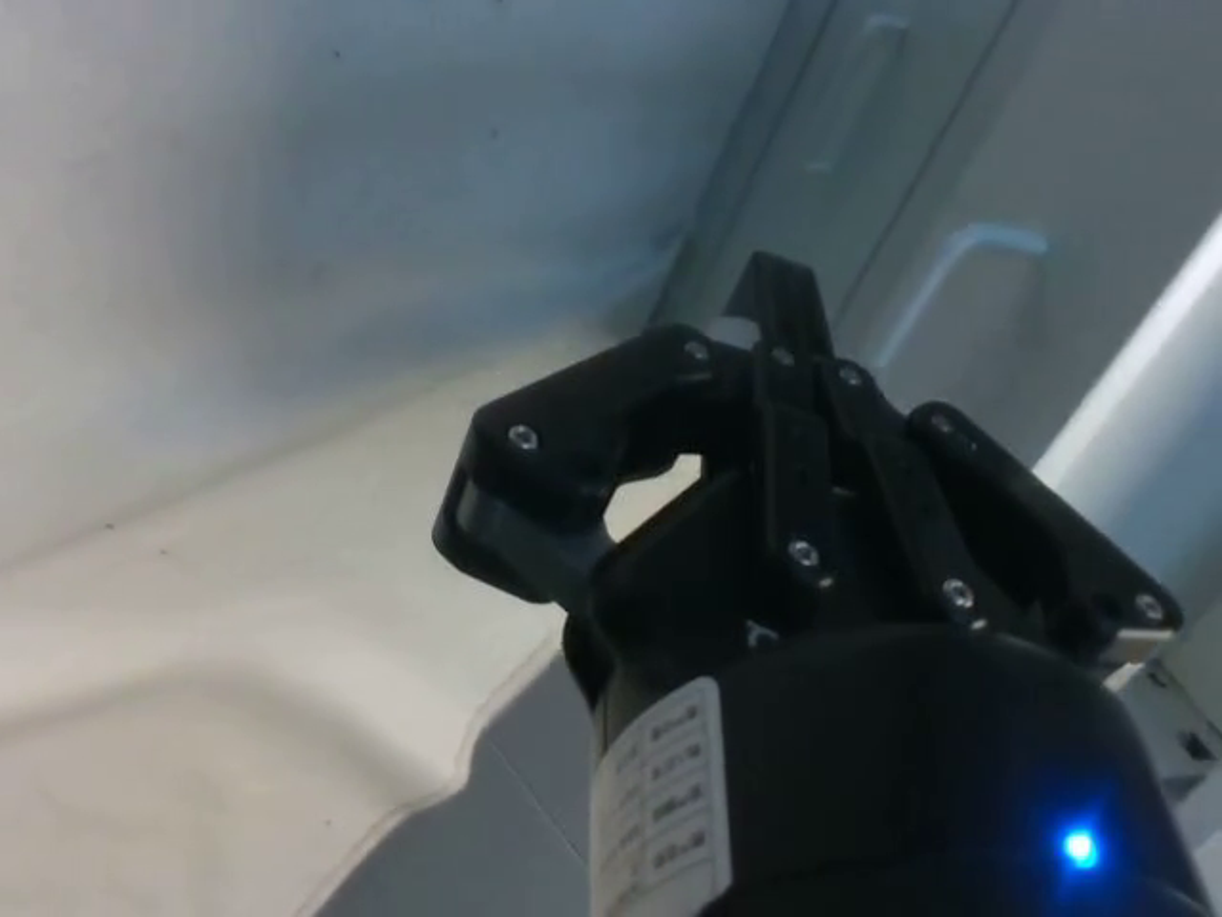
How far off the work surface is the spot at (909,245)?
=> 10.8 centimeters
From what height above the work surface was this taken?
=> 33.3 centimeters
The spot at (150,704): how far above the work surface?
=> 0.0 centimeters
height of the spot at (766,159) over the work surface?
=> 2.2 centimeters
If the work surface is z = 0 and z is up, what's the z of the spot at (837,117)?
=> 4.8 centimeters
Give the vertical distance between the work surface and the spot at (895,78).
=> 6.5 centimeters
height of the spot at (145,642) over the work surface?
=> 0.0 centimeters
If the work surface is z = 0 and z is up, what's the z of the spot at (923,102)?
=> 8.2 centimeters
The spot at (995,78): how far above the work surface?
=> 10.7 centimeters
